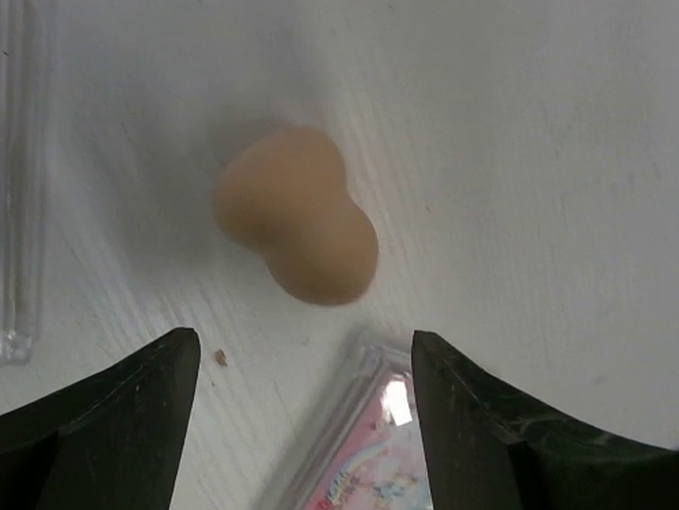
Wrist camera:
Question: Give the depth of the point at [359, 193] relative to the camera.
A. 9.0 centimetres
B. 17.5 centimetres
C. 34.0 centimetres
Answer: B.

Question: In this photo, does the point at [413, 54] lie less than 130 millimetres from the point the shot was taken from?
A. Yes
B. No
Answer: B.

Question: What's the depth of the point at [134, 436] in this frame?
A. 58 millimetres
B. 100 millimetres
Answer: B.

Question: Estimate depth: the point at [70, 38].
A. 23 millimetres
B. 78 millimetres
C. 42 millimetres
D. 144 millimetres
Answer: D.

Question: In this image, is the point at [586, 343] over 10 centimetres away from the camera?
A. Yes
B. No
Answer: A.

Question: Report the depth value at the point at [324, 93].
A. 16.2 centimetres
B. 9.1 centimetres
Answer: A.

